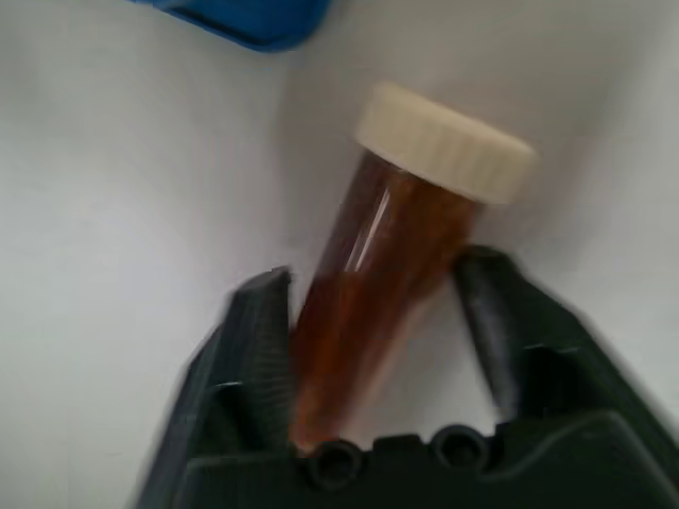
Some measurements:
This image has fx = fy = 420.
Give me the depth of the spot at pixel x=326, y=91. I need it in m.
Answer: 0.10 m
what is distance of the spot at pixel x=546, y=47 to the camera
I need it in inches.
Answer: 3 in
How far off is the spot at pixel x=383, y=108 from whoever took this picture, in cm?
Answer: 8 cm
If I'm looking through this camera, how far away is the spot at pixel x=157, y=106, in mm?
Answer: 114 mm
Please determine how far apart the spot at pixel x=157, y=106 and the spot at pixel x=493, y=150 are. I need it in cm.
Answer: 9 cm
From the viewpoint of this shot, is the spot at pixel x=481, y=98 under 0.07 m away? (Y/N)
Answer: N
